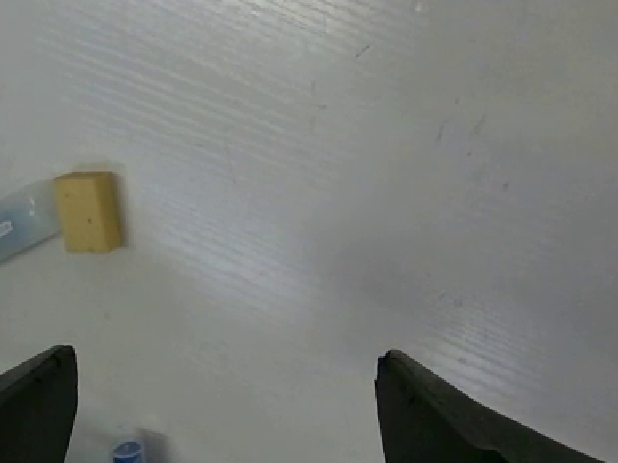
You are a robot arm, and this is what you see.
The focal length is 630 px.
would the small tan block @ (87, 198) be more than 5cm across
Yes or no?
no
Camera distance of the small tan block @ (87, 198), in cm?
25.7cm
